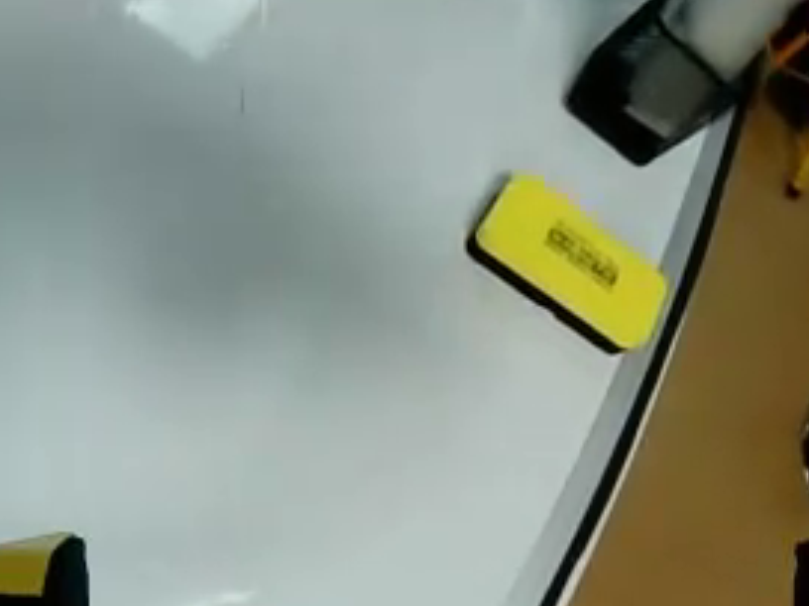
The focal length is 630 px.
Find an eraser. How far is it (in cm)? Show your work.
Position in the image: (572, 256)
Endpoints: (489, 205), (655, 325)
Span in the image = √((655 - 489)² + (325 - 205)²) = 205 px
Actual span ≈ 11.3 cm
Depth = focal length × actual span / span in the image = 630 × 11.3 / 205 = 34.7 cm
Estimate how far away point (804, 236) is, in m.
1.627
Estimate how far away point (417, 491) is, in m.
0.286
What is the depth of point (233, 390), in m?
0.276
